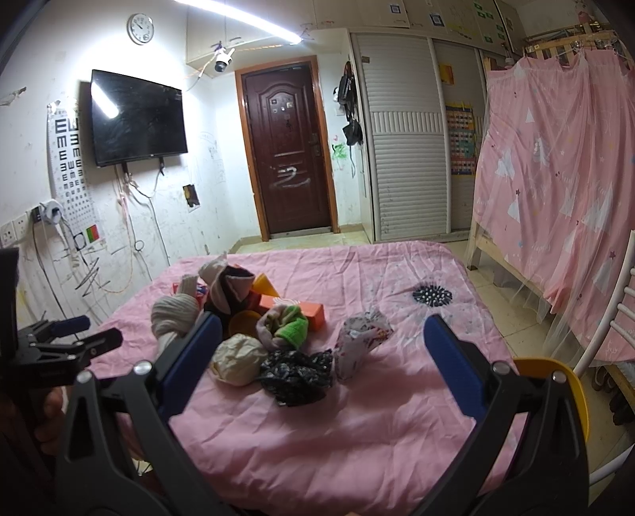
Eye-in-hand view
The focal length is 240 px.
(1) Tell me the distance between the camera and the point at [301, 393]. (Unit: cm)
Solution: 15.3 centimeters
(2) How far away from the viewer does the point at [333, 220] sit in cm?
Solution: 271.9 centimeters
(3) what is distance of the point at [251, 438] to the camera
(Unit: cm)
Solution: 13.5 centimeters
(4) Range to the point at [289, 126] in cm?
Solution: 244.4 centimeters
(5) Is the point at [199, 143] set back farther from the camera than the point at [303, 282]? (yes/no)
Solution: yes
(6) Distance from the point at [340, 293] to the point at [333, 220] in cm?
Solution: 242.7 centimeters
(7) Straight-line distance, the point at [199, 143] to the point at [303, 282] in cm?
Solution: 217.7 centimeters
